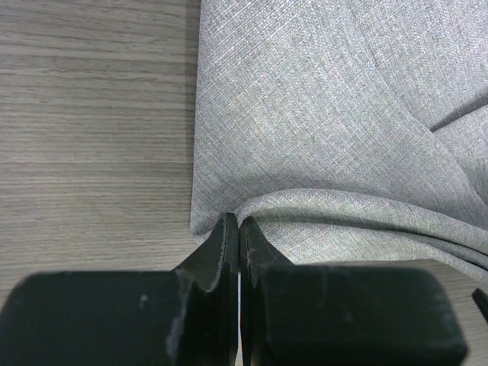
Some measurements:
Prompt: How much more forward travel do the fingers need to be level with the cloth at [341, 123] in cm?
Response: approximately 4.3cm

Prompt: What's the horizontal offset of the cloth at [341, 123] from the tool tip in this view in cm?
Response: right by 5.4cm

